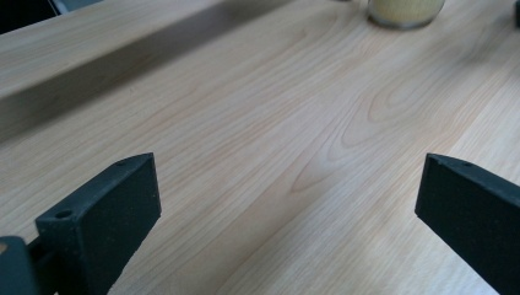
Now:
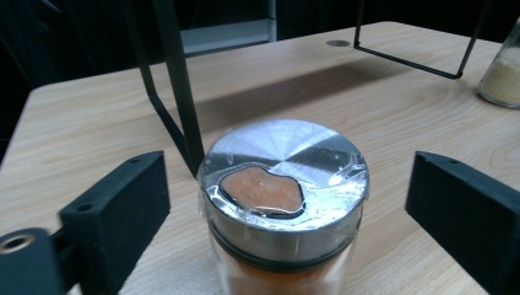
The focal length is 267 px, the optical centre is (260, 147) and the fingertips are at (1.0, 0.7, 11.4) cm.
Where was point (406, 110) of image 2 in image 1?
[280, 54]
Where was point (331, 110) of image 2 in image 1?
[184, 73]
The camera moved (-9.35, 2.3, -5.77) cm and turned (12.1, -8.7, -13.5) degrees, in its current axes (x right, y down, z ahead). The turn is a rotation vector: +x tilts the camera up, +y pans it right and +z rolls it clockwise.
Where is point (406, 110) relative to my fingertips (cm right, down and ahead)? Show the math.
Same point in image 1: (280, 54)
Lens distortion: small
Corrected for the turn = (280, 54) rotated by (-12.1, 8.7, 13.5) degrees = (334, 123)
Disparity in x = 334 - 406 = -72 px
Pixels from centre = 334 - 260 = 74 px
Depth = (focal length * move right - pixels from centre * move ahead) / disparity = (267 * (-9.35) - 74 * (-5.77)) / (-72) = (-2496.45 - (-426.98)) / (-72) = -2069.47 / (-72) = 28.7 cm
Right of the camera ≈ 15.8 cm
Down from the camera ≈ -4.1 cm
From the fingertips = (right, down, depth) - fingertips = (15.8, -4.1, 28.7) - (1.0, 0.7, 11.4) = (14.8, -4.8, 17.3) cm
Between the fingers? no
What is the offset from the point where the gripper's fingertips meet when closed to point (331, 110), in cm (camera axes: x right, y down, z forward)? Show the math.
Same point in image 1: (184, 73)
Lens distortion: small
Corrected for the turn = (184, 73) rotated by (-12.1, 8.7, 13.5) degrees = (240, 122)
Disparity in x = 240 - 331 = -91 px
Pixels from centre = 240 - 260 = -20 px
Depth = (focal length * move right - pixels from centre * move ahead) / disparity = (267 * (-9.35) - (-20) * (-5.77)) / (-91) = (-2496.45 - 115.4) / (-91) = -2611.85 / (-91) = 28.7 cm
Right of the camera = (x - centre x) * depth / focal length = (331 - 260) * 28.7 / 267 = 7.6 cm
Down from the camera = (y - centre y) * depth / focal length = (110 - 147) * 28.7 / 267 = -4.0 cm
From the fingertips = (right, down, depth) - fingertips = (7.6, -4.0, 28.7) - (1.0, 0.7, 11.4) = (6.6, -4.7, 17.3) cm
Between the fingers? no
